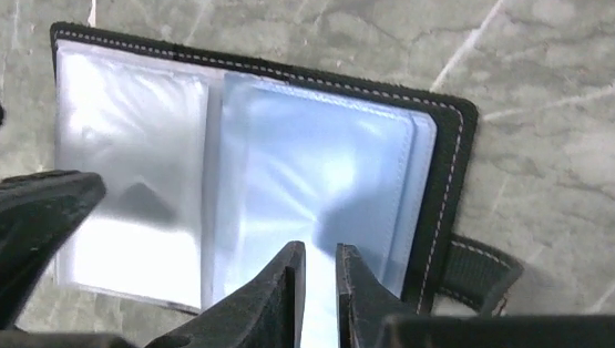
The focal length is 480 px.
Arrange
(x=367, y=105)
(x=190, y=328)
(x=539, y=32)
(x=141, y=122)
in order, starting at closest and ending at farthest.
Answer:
(x=190, y=328) → (x=539, y=32) → (x=367, y=105) → (x=141, y=122)

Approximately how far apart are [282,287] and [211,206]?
7.0 centimetres

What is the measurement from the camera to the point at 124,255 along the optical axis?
19.3 cm

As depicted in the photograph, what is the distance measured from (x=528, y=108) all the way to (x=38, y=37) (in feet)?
0.60

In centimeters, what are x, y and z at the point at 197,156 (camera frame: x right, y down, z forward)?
(-3.8, -0.6, 16.9)

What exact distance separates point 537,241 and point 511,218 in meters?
0.01

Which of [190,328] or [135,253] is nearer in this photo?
[190,328]

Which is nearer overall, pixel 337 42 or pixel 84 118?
pixel 337 42

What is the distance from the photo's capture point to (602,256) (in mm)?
129

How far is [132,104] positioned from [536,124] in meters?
0.13

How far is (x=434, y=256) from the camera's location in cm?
14.8

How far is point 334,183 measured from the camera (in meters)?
0.15

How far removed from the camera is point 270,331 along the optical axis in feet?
0.29

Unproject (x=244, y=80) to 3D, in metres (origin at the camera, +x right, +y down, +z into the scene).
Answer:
(-0.020, -0.030, 0.155)

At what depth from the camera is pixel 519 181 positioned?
0.13 metres

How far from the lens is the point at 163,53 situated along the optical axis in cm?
16.9

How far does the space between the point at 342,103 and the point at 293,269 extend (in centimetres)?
5.2

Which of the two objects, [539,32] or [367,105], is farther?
[367,105]

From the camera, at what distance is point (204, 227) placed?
178 millimetres

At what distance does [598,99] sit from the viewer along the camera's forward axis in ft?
0.40

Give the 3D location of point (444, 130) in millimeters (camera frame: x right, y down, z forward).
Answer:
(40, -13, 137)

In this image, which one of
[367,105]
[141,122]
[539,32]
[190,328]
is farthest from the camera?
[141,122]

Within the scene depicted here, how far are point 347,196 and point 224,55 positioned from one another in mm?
62
